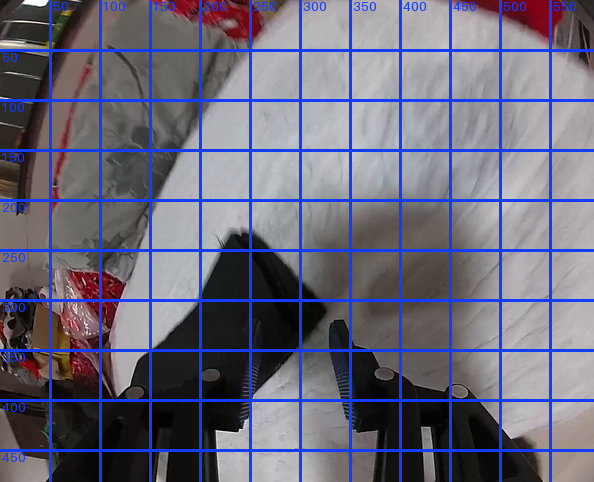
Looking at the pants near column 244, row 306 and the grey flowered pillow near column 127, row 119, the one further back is the grey flowered pillow.
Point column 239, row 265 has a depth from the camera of 21 centimetres.
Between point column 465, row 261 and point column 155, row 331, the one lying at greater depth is point column 155, row 331.
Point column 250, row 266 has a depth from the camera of 20 centimetres.
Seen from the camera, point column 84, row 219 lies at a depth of 40 centimetres.
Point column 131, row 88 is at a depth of 30 centimetres.
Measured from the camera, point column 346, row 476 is 11 centimetres away.
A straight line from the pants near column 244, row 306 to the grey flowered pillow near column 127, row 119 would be 39 centimetres long.
